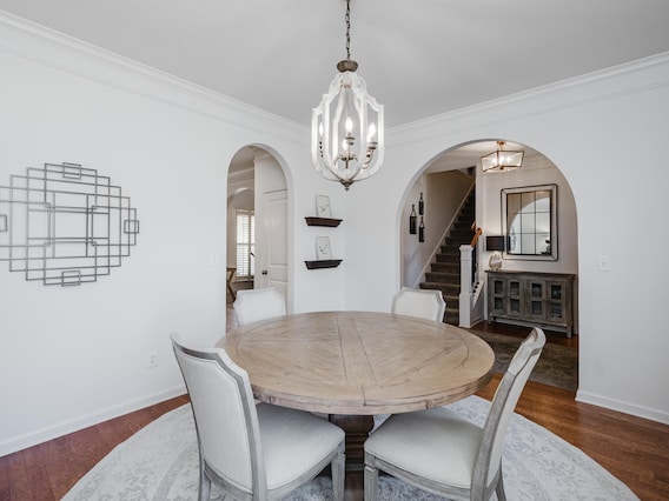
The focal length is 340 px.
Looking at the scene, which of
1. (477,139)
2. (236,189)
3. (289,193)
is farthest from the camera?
(236,189)

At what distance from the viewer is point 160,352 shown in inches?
109

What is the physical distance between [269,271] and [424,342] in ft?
9.48

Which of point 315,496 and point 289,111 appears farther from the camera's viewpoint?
point 289,111

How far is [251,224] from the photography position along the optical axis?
29.4 feet

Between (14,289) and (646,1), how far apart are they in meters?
4.05

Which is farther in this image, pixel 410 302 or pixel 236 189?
pixel 236 189

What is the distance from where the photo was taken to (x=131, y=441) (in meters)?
2.16

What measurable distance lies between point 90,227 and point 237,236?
6305 mm

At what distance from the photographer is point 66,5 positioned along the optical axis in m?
1.96

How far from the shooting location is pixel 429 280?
6.52m

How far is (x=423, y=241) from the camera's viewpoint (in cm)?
642

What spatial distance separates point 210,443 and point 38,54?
8.54 feet

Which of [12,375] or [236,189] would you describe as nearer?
[12,375]

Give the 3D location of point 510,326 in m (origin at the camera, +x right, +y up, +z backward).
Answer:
(2.73, -1.18, -5.25)

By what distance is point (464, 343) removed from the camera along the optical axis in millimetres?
1819

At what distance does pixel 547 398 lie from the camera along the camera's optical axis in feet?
9.35

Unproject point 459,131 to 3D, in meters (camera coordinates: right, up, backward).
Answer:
(1.27, 1.21, -3.44)

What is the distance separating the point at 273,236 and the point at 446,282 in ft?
11.5

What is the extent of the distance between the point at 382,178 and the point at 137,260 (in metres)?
2.68

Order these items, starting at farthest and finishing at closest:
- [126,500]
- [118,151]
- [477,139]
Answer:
[477,139] → [118,151] → [126,500]

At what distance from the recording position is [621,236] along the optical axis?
2.62 m

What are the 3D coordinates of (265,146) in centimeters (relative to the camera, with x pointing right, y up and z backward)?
(-72, 109, -359)
